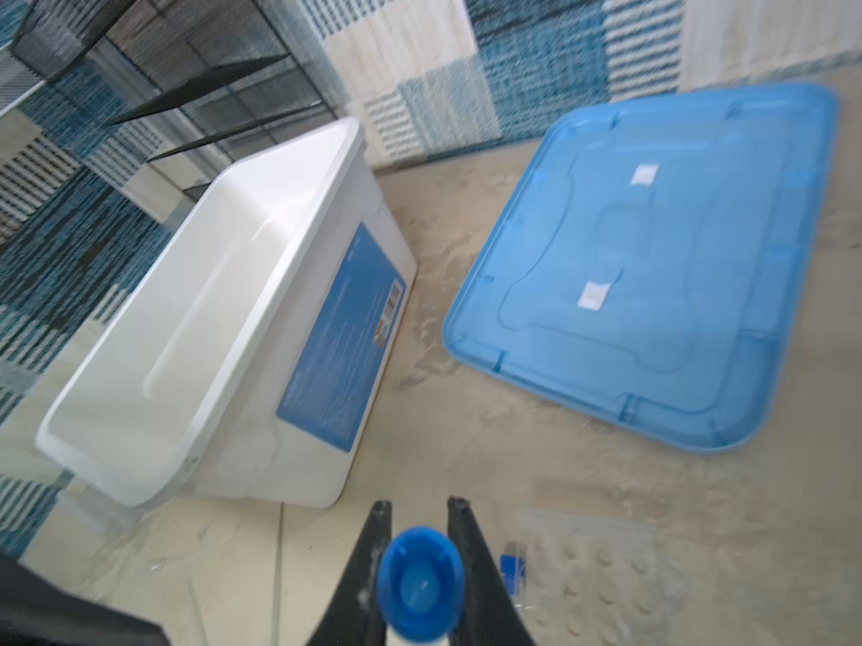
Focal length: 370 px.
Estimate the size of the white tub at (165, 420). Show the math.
Physical span ~ 28.9 cm
Edge pixels: (157, 503), (380, 191)
Span in pixels = sqrt((380 - 157)**2 + (503 - 191)**2) = 384 px
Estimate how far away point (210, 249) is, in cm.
44.0
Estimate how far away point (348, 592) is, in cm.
6.5
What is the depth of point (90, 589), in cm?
43.6
